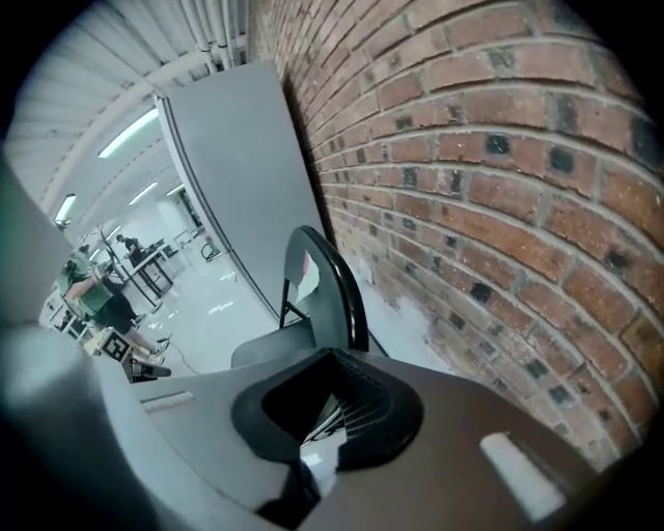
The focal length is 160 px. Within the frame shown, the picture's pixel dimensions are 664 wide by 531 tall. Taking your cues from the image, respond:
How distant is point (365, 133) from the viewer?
0.314m

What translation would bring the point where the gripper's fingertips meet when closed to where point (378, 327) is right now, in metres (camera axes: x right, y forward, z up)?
(0.257, 0.699, -0.247)

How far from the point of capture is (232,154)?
1.681 ft

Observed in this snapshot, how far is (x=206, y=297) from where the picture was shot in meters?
1.706

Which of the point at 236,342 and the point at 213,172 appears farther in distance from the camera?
the point at 236,342

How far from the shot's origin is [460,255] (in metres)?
0.250

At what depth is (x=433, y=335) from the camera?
0.417m

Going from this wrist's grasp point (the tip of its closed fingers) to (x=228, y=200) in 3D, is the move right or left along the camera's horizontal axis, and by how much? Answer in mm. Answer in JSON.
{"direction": "left", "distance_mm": 461}

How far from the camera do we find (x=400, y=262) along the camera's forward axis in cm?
44.7

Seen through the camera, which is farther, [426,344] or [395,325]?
[395,325]

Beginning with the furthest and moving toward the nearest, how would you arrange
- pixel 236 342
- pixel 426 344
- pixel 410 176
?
pixel 236 342, pixel 426 344, pixel 410 176

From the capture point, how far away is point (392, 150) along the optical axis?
0.915ft

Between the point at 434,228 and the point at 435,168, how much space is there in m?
0.119

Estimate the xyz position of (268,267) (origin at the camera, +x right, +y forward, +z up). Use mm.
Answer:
(-356, 841, 26)

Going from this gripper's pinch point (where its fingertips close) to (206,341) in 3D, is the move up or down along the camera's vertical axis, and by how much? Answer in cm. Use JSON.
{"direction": "down", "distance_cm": 58.8}

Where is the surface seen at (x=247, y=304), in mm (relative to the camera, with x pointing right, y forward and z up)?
(-829, 1418, -320)

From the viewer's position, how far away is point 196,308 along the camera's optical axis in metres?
1.568

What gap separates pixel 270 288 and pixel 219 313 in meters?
1.001

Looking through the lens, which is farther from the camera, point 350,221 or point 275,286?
point 275,286

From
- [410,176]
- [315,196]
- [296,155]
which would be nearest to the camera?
[410,176]

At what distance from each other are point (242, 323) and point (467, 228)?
1.541m

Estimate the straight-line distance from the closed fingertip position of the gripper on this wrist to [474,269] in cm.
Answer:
30.0

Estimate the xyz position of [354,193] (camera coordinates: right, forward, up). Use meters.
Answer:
(0.079, 0.517, 0.277)

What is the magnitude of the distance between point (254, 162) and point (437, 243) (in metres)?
0.756

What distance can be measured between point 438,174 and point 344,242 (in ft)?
2.031

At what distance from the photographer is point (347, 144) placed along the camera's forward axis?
408 mm

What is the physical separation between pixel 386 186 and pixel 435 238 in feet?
0.586
